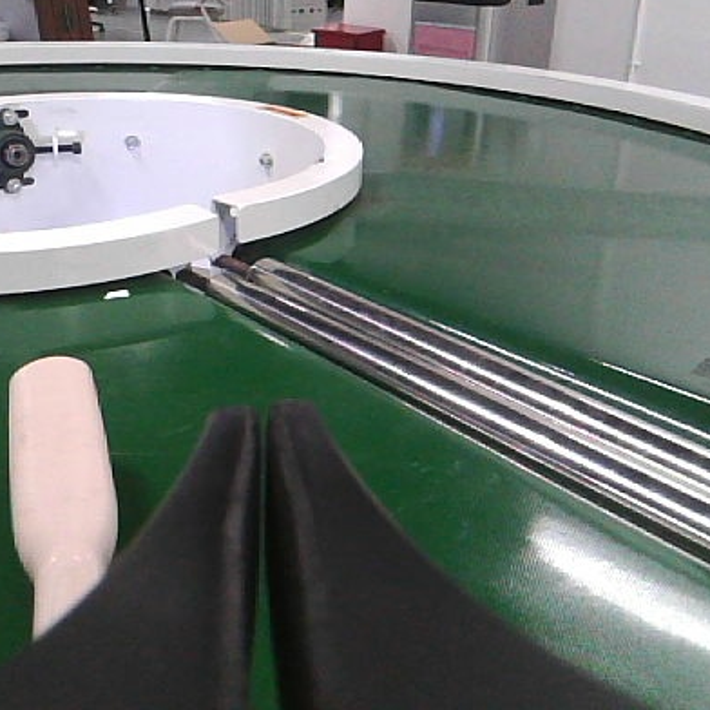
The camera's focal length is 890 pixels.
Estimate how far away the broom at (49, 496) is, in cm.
33.6
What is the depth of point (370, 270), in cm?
70.4
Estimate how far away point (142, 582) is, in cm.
7.6
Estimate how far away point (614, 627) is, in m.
0.34
